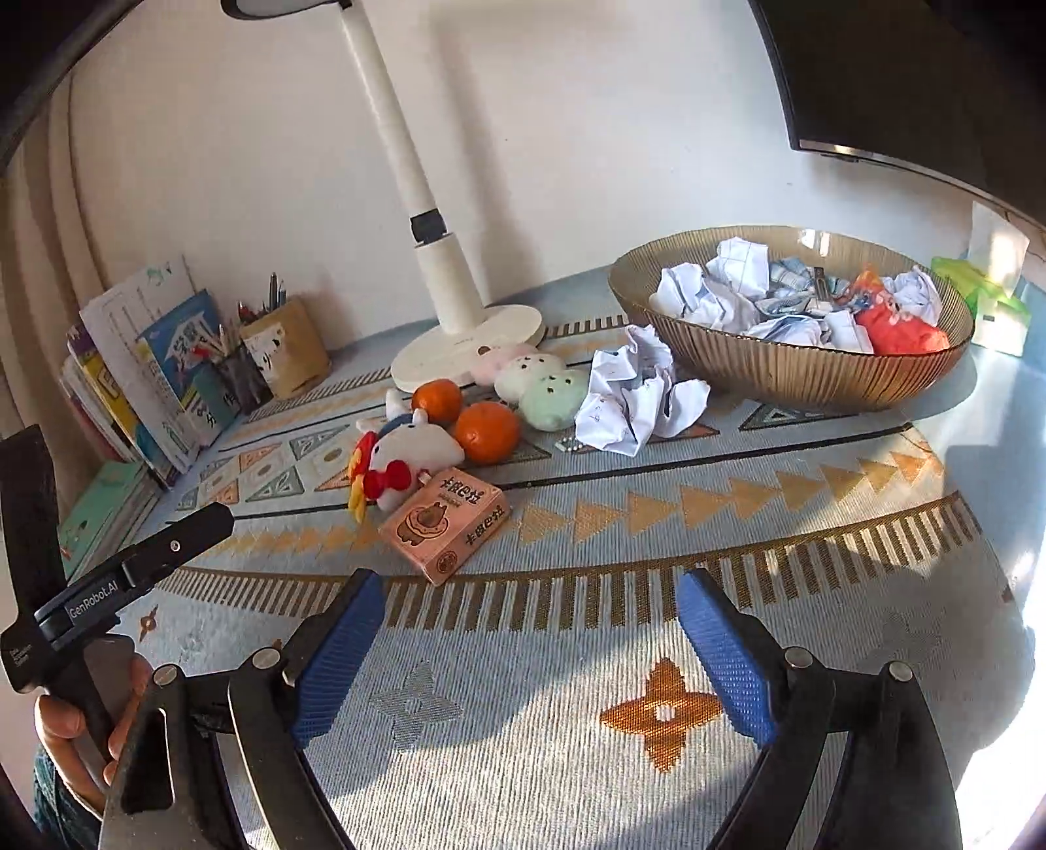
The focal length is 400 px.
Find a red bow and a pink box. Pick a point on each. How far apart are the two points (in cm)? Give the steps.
Red bow: pixel (397, 476), depth ≈ 21.3 cm
Pink box: pixel (455, 512), depth ≈ 19.5 cm
Difference in the image plane ≈ 4.0 cm
Depth difference = 21.3 − 19.5 = 1.8 cm
Distance = √(difference in the image plane² + depth difference²) = √(4.0² + 1.8²) = 4.4 cm
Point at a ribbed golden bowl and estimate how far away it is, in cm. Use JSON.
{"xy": [793, 376], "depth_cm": 14.7}
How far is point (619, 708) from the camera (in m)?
0.123
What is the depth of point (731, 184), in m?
0.318
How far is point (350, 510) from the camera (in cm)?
25.3
